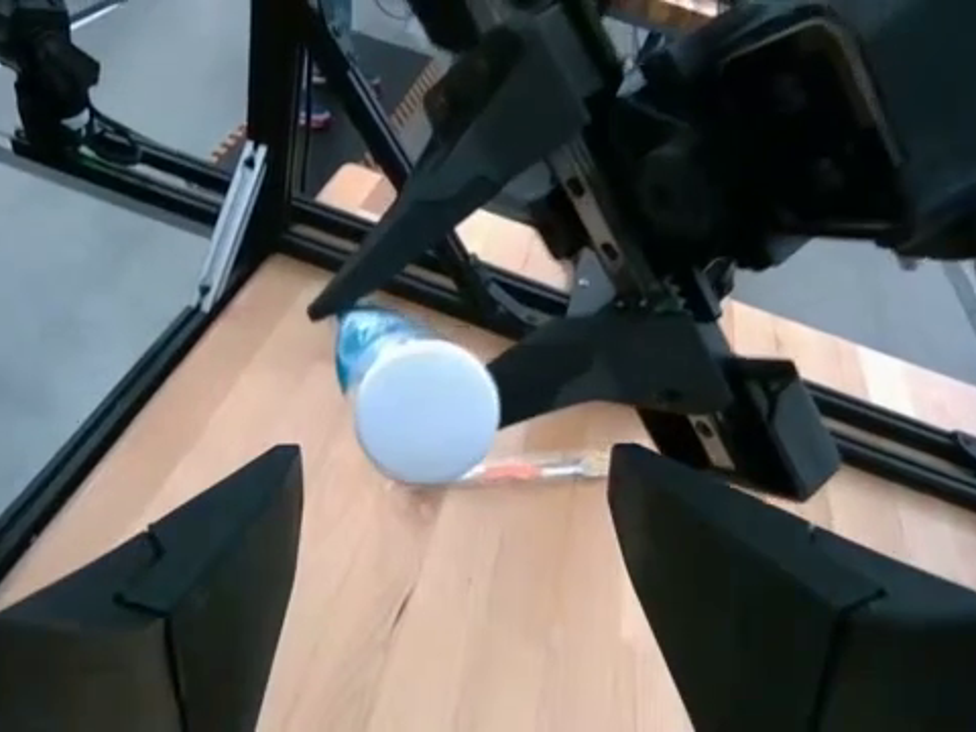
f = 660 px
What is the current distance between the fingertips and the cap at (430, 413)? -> 0.016 meters
